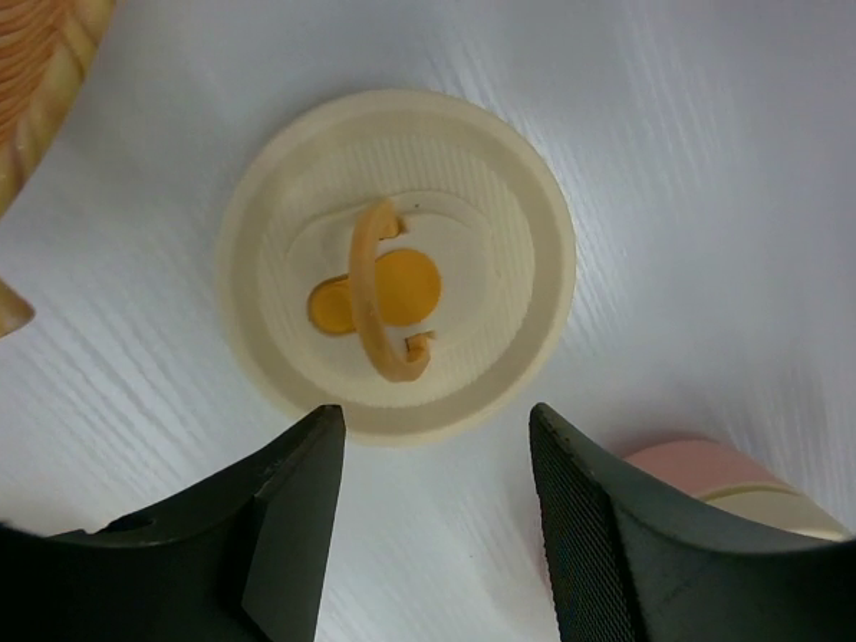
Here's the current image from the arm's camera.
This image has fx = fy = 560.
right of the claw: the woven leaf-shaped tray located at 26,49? no
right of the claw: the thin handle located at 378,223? no
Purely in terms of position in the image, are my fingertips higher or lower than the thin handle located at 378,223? lower
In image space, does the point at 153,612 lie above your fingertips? no
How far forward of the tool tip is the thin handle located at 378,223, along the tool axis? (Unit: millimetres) 49 millimetres
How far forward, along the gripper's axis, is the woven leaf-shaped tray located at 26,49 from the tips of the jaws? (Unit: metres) 0.05 metres
